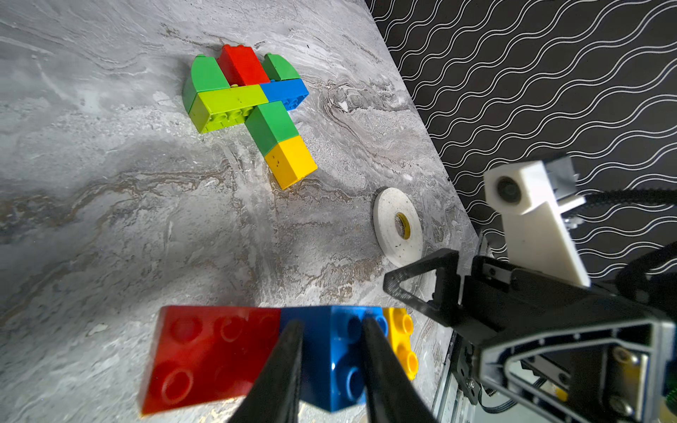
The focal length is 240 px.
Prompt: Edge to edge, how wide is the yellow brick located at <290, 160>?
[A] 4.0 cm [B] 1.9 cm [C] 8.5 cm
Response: [A] 4.0 cm

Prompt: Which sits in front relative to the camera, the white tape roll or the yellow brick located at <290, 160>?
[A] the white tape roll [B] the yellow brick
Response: [B] the yellow brick

